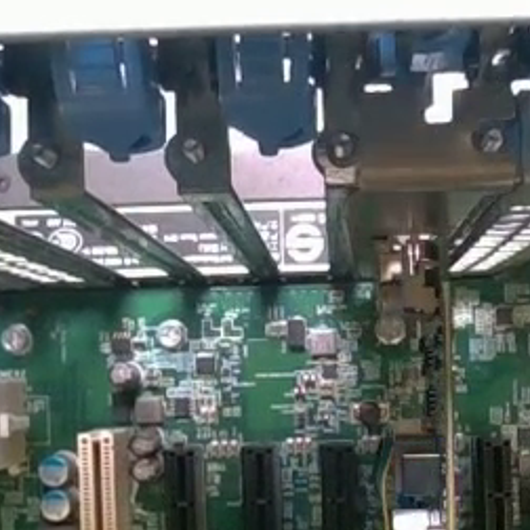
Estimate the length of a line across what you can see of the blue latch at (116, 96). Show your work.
True size: about 1.2 cm
Opposite edges: (61, 107), (158, 89)
Size in pixels = sqrt((158 - 61)^2 + (107 - 89)^2) = 99 px
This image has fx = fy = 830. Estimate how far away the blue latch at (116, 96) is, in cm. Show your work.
Depth = focal length * true size / size in pixels = 830 * 1.2 / 99 = 10.1 cm
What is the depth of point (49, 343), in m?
0.222
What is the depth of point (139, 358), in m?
0.222
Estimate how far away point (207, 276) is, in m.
0.215
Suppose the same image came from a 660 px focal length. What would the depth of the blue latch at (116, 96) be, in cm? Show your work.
Depth = focal length * true size / size in pixels = 660 * 1.2 / 99 = 8.0 cm
